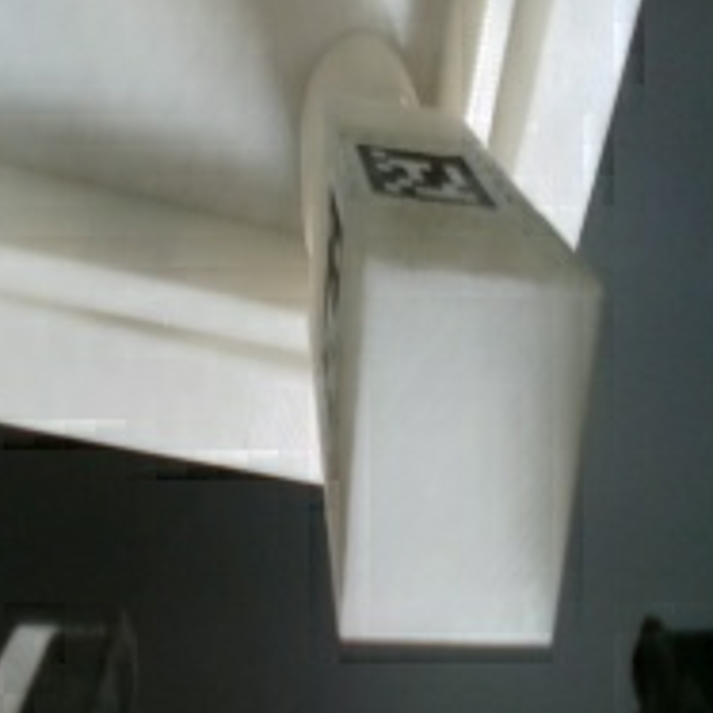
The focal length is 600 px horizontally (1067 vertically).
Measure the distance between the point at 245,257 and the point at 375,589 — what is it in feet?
0.29

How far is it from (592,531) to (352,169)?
0.540ft

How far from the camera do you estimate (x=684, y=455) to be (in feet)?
0.71

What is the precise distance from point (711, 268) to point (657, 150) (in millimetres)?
34

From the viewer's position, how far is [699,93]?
17.5 cm

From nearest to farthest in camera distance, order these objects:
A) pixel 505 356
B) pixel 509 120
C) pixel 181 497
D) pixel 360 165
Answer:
pixel 505 356, pixel 360 165, pixel 509 120, pixel 181 497

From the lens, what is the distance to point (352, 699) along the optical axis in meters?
0.24

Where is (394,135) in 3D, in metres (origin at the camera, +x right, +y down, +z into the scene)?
(0.007, -0.024, 0.114)

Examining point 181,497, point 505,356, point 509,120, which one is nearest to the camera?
point 505,356

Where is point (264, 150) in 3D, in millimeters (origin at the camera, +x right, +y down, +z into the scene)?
(-25, -31, 161)

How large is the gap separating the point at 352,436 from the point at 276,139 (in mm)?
98

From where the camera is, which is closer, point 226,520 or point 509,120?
point 509,120

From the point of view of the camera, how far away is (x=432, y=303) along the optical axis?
0.07 m

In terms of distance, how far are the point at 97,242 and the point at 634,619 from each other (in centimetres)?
21.1

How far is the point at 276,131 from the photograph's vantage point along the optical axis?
0.16 meters

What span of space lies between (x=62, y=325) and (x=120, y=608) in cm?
8.6

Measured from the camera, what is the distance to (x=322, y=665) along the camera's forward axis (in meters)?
0.23

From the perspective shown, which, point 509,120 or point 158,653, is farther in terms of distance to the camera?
point 158,653

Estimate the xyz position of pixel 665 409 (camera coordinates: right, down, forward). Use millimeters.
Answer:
(106, 10, 210)

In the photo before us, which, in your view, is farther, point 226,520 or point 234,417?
point 226,520

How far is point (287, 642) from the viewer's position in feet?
0.73

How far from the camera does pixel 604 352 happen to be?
0.20m

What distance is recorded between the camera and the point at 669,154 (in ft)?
0.59
